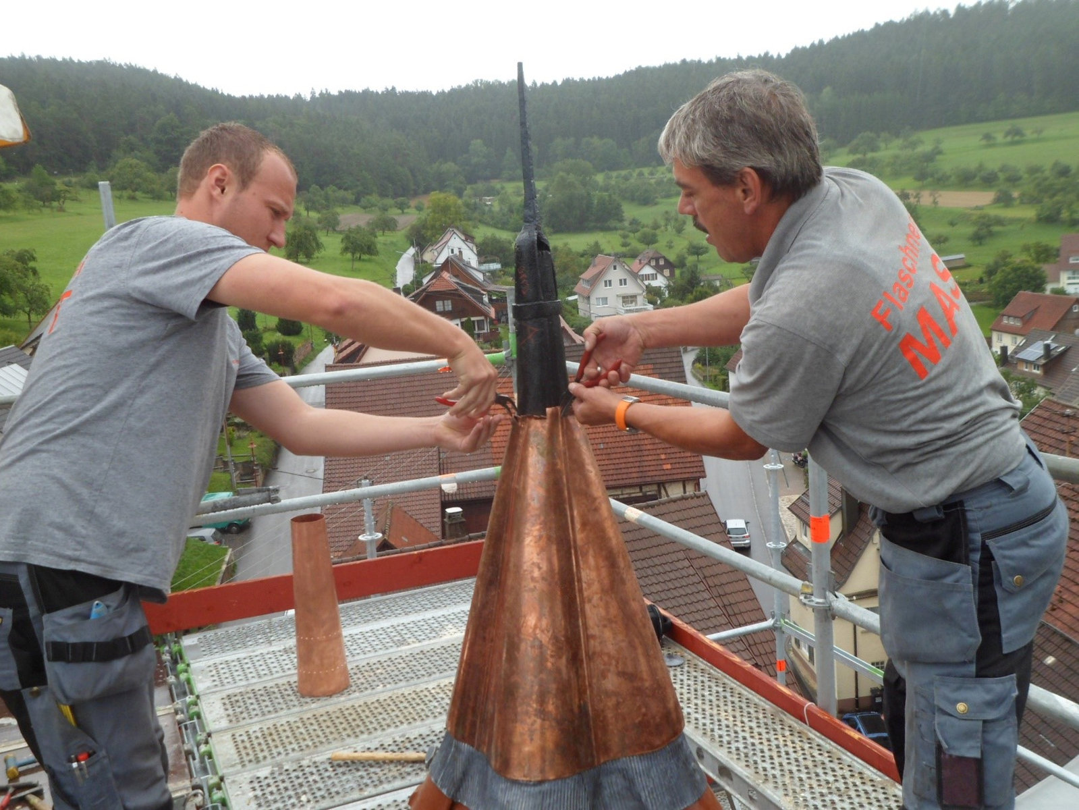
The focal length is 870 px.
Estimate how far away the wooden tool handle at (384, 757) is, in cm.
264.6
